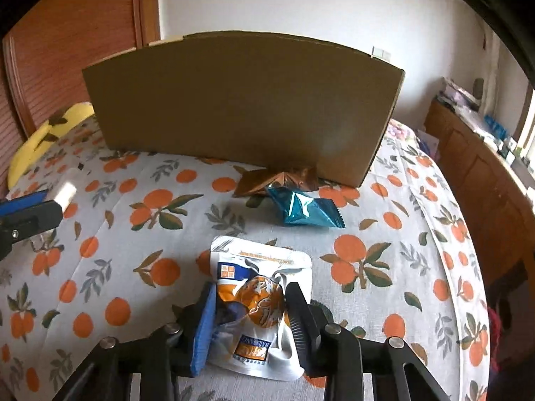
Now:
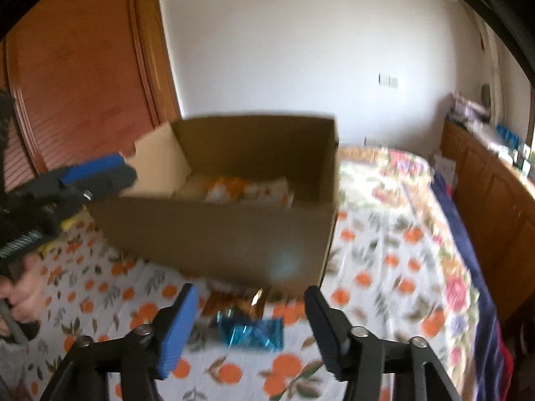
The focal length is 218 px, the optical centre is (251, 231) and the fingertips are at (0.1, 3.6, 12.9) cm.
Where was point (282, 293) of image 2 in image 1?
[326, 174]
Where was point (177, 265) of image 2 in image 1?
[193, 153]
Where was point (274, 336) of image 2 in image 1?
[329, 213]
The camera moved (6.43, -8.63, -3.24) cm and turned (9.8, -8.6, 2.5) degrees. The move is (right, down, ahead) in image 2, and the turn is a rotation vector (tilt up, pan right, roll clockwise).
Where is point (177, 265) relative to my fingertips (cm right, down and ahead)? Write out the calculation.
Same point in image 1: (193, 153)
Lens distortion: too large to triangulate
Estimated depth ≈ 24.5 cm
Right of the camera ≈ -8.7 cm
Down from the camera ≈ 3.9 cm
Offset = (right, down, depth) - fingertips = (-8.7, 3.9, 24.5) - (0.1, 3.6, 12.9) = (-8.8, 0.3, 11.6) cm
Would closing now pinch that exact spot? no
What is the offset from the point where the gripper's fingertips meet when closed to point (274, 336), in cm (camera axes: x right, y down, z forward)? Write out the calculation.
Same point in image 1: (329, 213)
Lens distortion: small
Without the rotation = (329, 213) rotated by (-9.8, 8.6, -2.5) degrees = (368, 246)
Shift in x = 368 - 274 = 94 px
Pixels from centre = 368 - 251 = 117 px
Depth = (focal length * move right - pixels from centre * move ahead) / shift = (218 * 6.43 - 117 * (-3.24)) / 94 = (1401.74 - (-379.08)) / 94 = 1780.82 / 94 = 18.9 cm
Right of the camera ≈ 2.2 cm
Down from the camera ≈ 9.9 cm
Offset = (right, down, depth) - fingertips = (2.2, 9.9, 18.9) - (0.1, 3.6, 12.9) = (2.1, 6.3, 6.0) cm
Would closing now pinch that exact spot? no
